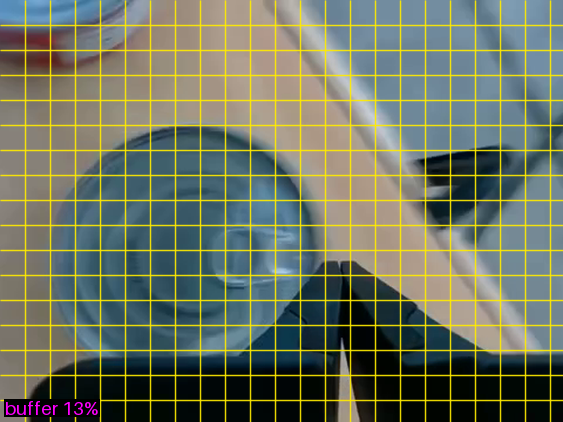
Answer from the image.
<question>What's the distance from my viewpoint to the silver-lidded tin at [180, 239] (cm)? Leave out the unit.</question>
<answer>13.8</answer>
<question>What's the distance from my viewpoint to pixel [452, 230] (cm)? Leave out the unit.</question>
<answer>21.2</answer>
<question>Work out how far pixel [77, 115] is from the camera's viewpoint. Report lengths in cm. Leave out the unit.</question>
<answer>14.6</answer>
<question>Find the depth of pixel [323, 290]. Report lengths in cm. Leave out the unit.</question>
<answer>8.3</answer>
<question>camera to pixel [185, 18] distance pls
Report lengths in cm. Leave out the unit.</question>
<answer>16.0</answer>
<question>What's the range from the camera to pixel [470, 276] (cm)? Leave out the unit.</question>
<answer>21.3</answer>
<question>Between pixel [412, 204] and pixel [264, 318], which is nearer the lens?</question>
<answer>pixel [264, 318]</answer>
